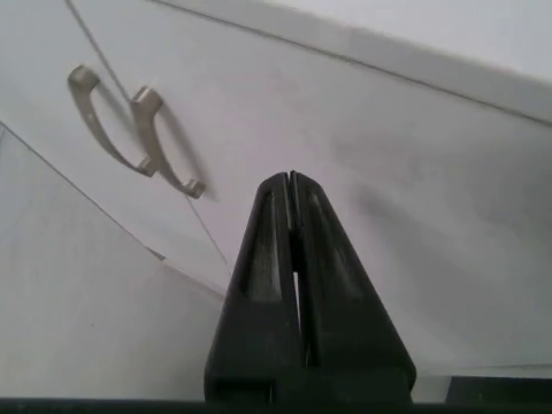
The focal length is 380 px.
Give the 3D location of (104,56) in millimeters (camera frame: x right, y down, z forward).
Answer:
(-94, -82, 200)

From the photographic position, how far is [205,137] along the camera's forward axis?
0.745 ft

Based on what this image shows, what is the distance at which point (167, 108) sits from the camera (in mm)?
217

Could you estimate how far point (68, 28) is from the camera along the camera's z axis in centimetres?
19.3

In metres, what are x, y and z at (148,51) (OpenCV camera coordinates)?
(-0.061, -0.075, 0.176)

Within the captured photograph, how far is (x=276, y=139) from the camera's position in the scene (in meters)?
0.190

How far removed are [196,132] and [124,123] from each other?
0.074 m

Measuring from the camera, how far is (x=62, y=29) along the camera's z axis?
197 mm

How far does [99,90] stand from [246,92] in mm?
124

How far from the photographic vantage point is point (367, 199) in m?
0.198

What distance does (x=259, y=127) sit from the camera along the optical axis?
0.618ft

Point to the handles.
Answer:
(151, 132)

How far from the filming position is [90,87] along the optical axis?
0.222 metres
